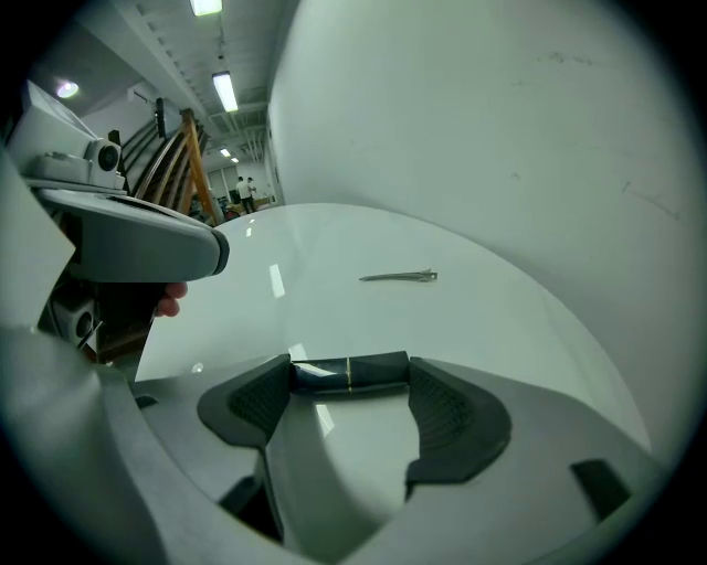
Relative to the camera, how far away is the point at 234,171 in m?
3.655

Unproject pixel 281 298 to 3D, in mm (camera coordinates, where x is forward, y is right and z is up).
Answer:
(199, -87, -24)

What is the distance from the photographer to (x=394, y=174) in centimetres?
39.0

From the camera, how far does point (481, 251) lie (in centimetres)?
24.0

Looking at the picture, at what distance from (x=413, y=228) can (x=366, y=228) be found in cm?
10.3

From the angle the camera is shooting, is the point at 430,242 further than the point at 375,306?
Yes

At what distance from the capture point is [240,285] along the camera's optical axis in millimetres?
232

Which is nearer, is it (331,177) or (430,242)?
(430,242)

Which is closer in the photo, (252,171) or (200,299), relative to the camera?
(200,299)

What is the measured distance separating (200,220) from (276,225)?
2.138 meters

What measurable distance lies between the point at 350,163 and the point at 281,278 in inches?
21.19

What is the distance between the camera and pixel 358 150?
47.9 cm

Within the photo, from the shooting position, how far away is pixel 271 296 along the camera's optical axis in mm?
205

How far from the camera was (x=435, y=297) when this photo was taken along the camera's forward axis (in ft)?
0.570

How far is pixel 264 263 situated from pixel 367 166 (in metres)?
0.435

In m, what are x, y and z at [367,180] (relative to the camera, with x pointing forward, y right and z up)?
(0.503, 0.055, 0.324)

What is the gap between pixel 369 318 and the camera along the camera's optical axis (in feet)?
0.532

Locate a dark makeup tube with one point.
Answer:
[348, 374]
